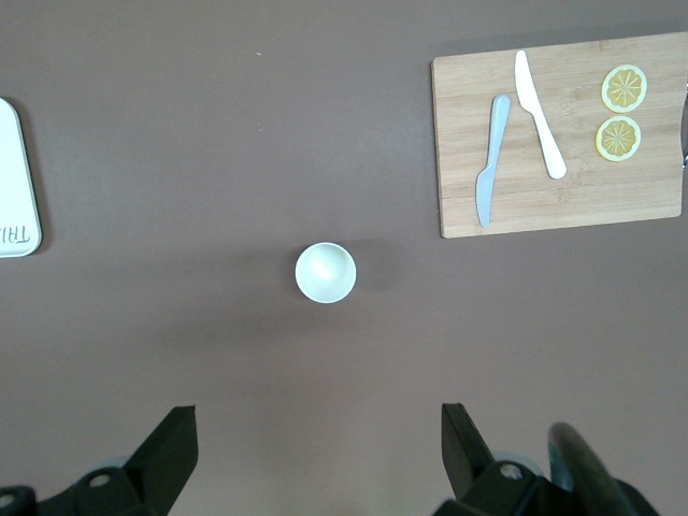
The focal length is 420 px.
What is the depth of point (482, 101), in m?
0.55
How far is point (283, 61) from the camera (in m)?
0.56
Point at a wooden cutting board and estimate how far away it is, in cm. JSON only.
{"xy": [600, 190], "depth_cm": 57.1}
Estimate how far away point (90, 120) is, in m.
0.57
